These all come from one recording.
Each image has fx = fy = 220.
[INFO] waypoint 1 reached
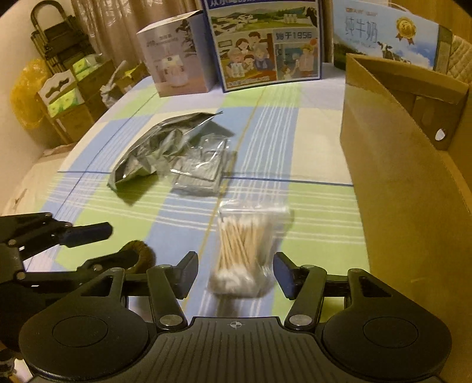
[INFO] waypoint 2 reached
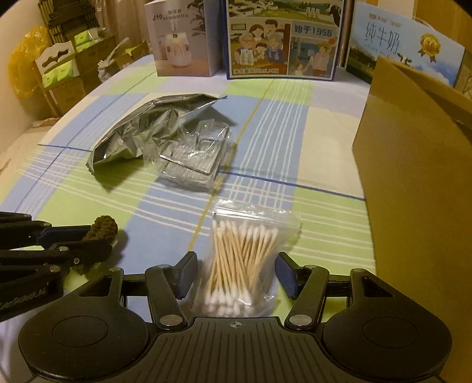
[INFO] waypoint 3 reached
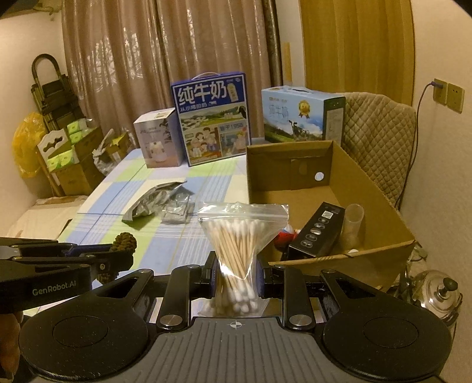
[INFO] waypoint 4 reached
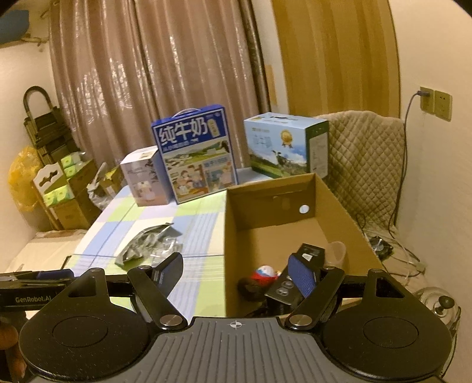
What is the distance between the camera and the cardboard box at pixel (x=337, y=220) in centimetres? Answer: 39.9cm.
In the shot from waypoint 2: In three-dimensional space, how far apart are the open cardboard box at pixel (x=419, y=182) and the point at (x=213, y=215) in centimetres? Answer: 16.0cm.
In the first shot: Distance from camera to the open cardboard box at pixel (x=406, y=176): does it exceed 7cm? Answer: Yes.
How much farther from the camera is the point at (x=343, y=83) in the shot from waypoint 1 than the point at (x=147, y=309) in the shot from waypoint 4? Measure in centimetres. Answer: 33.3cm.
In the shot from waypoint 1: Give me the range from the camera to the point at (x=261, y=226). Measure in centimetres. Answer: 17.9cm.
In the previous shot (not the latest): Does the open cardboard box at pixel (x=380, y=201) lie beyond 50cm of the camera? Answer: No.
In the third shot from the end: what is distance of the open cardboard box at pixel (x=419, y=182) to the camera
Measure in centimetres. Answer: 10.6cm.
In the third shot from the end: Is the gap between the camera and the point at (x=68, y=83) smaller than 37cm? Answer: No.
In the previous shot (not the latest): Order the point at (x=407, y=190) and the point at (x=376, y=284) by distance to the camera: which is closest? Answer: The point at (x=376, y=284).
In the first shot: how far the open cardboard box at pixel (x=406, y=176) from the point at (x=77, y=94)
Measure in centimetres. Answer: 126.2cm.
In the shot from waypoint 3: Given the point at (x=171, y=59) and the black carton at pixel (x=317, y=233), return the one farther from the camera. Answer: The point at (x=171, y=59).
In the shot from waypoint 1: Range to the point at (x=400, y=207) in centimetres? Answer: 11.4cm.
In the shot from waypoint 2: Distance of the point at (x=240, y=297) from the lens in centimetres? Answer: 13.0cm.
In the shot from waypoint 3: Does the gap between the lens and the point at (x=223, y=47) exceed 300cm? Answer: No.
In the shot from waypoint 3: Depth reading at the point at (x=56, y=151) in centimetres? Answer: 114.6cm.
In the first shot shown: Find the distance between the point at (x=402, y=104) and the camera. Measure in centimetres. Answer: 20.1cm.
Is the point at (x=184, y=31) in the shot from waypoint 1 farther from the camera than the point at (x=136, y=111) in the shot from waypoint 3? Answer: No.
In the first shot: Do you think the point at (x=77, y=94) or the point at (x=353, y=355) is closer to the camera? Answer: The point at (x=353, y=355).
